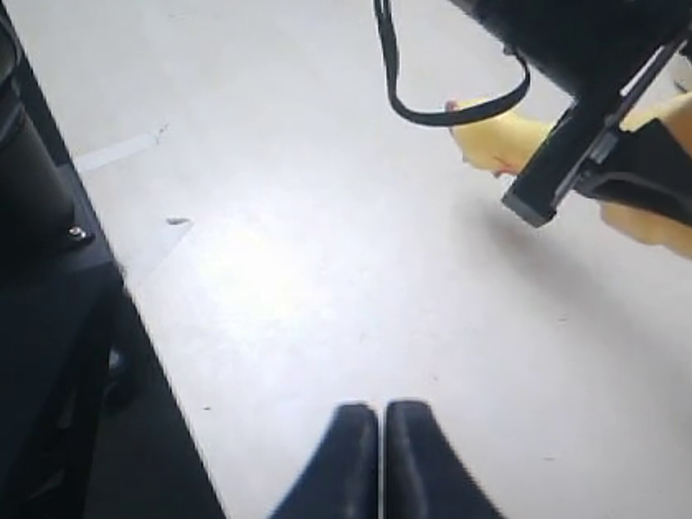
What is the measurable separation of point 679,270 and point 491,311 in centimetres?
12.3

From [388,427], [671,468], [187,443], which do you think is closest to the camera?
[388,427]

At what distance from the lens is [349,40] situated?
713mm

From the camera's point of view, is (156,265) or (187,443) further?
(156,265)

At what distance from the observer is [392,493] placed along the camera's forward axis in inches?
3.79

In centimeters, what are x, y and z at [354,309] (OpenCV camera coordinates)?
(0.5, 3.2, 51.3)

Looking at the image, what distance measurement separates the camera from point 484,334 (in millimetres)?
490

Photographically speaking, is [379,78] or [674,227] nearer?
[674,227]

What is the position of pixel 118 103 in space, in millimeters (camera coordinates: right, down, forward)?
(-189, -130, 684)

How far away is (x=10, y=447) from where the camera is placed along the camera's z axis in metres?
0.477

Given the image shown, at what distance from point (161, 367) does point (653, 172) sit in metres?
0.327

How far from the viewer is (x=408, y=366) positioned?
18.94 inches

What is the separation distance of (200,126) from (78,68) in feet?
0.499

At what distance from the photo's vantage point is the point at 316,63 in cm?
69.5

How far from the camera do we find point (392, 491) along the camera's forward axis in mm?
96

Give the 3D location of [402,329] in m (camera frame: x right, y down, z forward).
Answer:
(0.035, 0.043, 0.500)

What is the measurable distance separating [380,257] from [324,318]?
6.1 centimetres

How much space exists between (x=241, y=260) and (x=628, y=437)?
0.268 m

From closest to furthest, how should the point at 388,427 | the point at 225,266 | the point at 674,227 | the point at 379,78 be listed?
the point at 388,427 < the point at 674,227 < the point at 225,266 < the point at 379,78

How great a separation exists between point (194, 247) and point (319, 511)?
0.492 metres

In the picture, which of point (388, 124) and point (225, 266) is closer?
point (225, 266)

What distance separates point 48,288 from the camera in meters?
0.535

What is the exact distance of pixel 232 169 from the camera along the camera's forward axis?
0.615 metres
